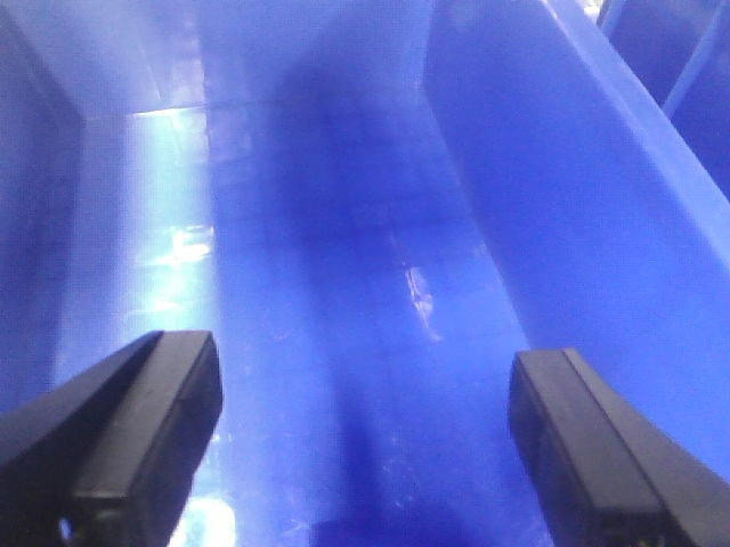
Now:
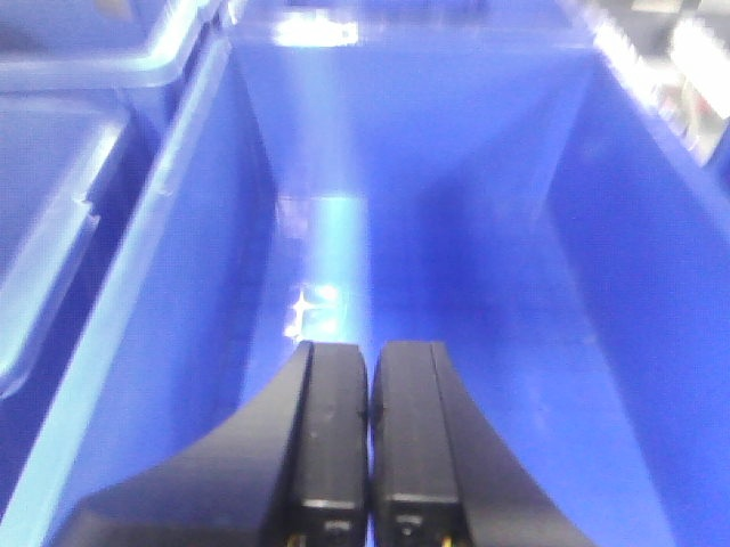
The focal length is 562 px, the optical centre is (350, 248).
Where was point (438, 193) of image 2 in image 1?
[291, 89]
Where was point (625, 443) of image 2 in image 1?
hidden
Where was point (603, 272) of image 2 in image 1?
[491, 171]
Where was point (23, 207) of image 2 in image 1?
out of view
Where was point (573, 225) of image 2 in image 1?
[453, 112]
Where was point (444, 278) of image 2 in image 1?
[307, 202]
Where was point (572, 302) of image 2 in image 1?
[459, 208]
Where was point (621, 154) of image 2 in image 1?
[498, 15]
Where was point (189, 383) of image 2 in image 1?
out of view
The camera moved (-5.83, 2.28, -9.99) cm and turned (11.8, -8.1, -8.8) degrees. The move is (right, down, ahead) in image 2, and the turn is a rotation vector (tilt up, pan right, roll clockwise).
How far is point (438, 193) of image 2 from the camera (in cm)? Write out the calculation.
Match in image 1: (291, 89)
Lens distortion: small
Corrected for the turn = (291, 89) rotated by (-11.8, 8.1, 8.8) degrees = (387, 208)
Disparity in x = 387 − 438 = -51 px
Pixels from centre = 387 − 350 = 37 px
Depth = (focal length × move right − pixels from centre × move ahead) ÷ disparity = (562 × (-5.83) − 37 × (-9.99)) ÷ (-51) = (-3276.46 − (-369.63)) ÷ (-51) = -2906.83 ÷ (-51) = 57.0 cm
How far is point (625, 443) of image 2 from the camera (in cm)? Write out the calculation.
Match in image 1: hidden, so can't triangulate
Estimated depth ≈ 39.0 cm
